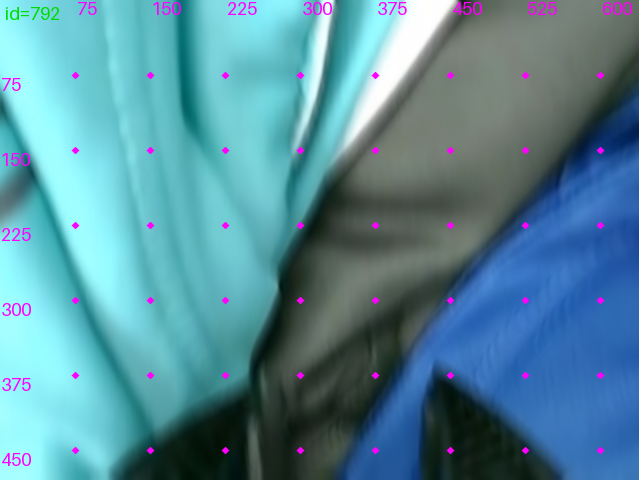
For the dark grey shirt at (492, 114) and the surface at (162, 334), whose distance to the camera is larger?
the dark grey shirt at (492, 114)
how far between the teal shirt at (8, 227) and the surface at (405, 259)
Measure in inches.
2.6 inches
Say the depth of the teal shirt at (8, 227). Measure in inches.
3.2 inches
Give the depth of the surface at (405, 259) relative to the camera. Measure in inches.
4.9 inches
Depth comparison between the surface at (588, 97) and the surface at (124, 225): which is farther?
the surface at (588, 97)
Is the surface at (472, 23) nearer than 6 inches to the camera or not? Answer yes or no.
yes
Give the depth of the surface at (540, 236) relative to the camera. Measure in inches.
4.7 inches
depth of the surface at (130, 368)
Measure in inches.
3.7 inches
